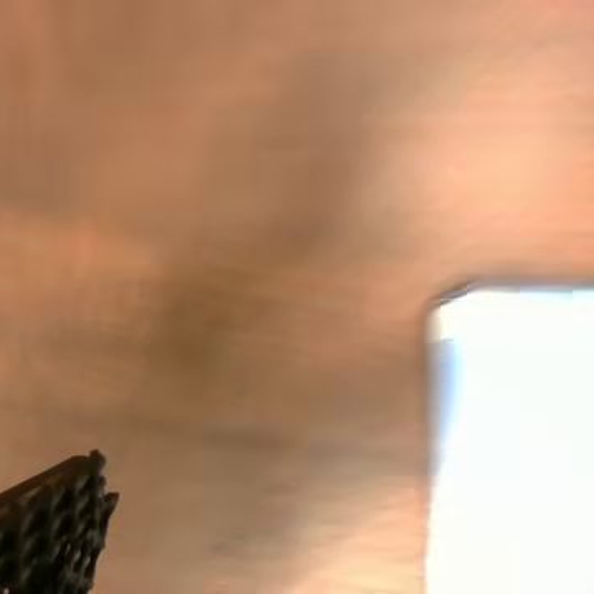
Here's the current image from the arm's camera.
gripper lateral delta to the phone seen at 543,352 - Right: 7 cm.
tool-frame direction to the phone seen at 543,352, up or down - Down.
